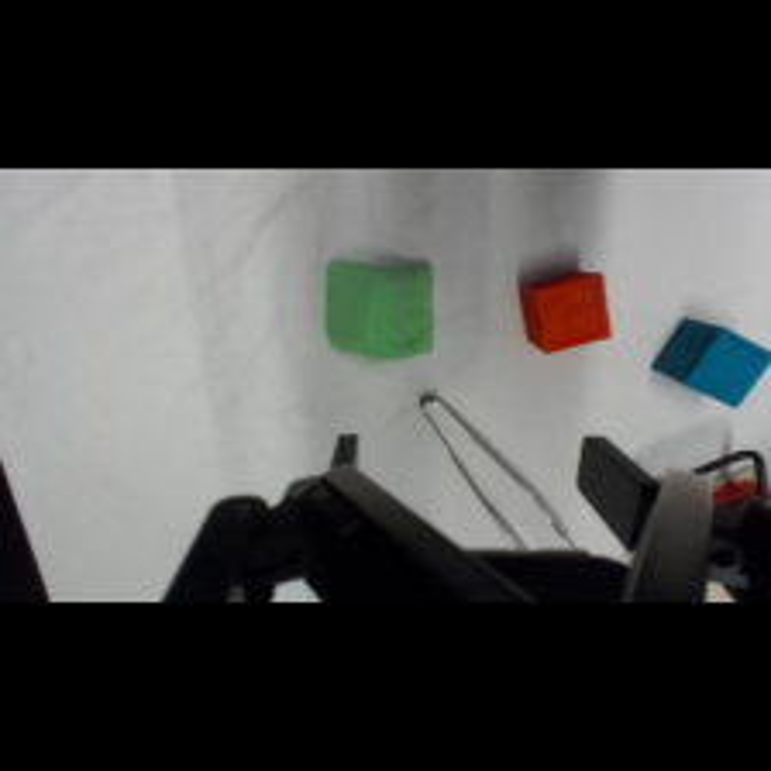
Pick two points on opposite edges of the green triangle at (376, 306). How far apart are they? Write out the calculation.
Actual span ≈ 9.9 cm
Edges: (325, 306), (431, 306)
Apparent span = 431 − 325 = 106 px
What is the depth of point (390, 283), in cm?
35.6
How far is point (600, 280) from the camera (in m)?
0.345
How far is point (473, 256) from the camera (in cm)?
38.8
